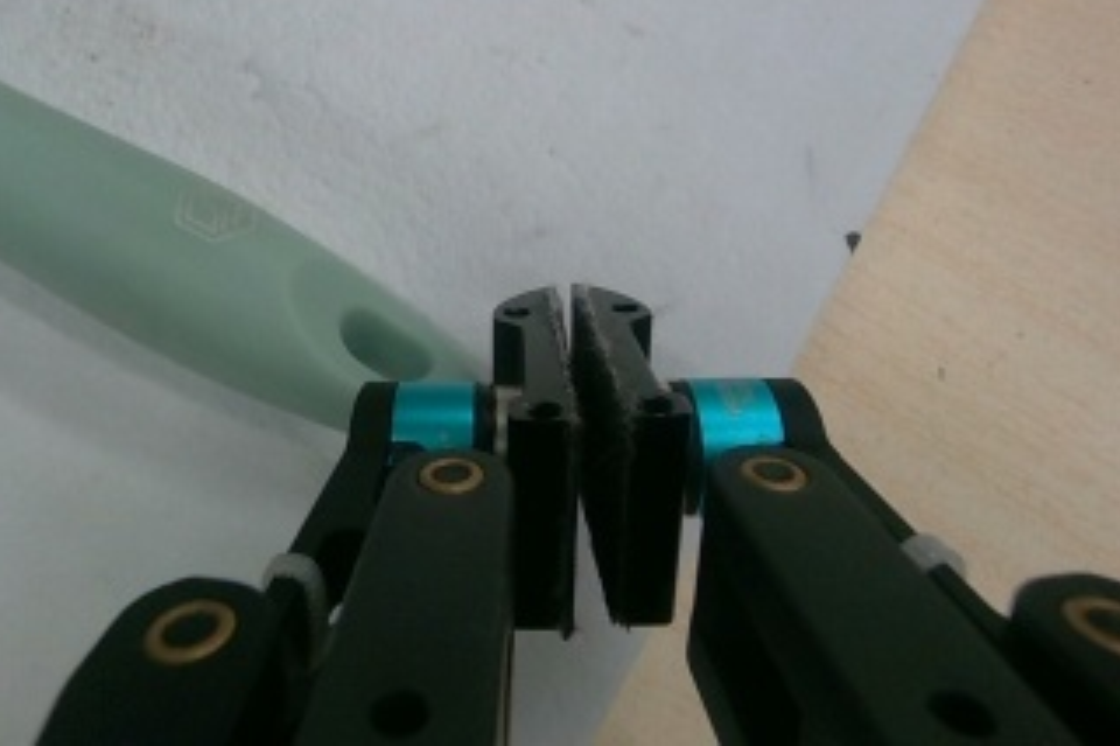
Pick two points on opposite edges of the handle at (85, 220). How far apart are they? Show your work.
Physical span: about 2.6 cm
Endpoints: (51, 290), (124, 142)
Span in pixels = sqrt((124 - 51)^2 + (290 - 142)^2) = 165 px
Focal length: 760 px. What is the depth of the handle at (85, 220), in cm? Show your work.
Depth = focal length * physical span / span in pixels = 760 * 2.6 / 165 = 12.0 cm
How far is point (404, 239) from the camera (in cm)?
12.7
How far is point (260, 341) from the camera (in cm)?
9.3
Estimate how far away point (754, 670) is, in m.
0.063
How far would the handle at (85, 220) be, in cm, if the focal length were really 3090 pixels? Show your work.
Depth = focal length * physical span / span in pixels = 3090 * 2.6 / 165 = 48.7 cm
